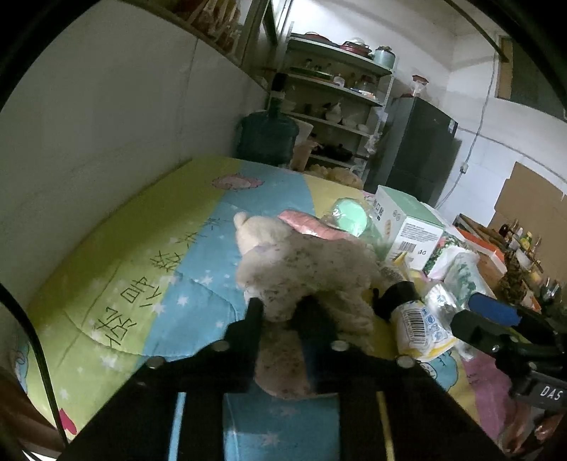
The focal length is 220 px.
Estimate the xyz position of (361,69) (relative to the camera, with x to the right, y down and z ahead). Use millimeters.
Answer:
(821, -1816, 1549)

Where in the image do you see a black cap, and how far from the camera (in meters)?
[403,294], 0.152 meters

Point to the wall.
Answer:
(106, 142)

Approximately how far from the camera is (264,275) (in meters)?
0.12

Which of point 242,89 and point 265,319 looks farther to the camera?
point 242,89

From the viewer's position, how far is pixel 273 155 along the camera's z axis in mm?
930

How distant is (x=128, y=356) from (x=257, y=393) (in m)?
0.08

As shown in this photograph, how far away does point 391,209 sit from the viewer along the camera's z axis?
223 millimetres

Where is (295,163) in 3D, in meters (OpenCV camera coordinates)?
(0.092, -0.564, 1.384)

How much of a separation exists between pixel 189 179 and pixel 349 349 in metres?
0.33

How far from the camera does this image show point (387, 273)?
0.558ft

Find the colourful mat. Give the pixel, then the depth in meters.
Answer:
(149, 270), 0.154 meters

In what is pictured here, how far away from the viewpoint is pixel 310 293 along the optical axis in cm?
11.5

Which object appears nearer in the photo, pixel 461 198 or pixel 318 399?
pixel 318 399

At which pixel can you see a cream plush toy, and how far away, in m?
(305,262), 0.118 m

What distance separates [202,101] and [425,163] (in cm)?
205.9

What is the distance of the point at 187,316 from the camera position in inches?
5.19

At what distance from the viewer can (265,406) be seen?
96 mm

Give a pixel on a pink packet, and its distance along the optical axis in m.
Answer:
[308,223], 0.227 m

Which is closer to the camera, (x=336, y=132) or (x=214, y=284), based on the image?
(x=214, y=284)

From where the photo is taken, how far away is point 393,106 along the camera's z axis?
168.2 centimetres

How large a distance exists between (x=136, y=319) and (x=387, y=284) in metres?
0.19
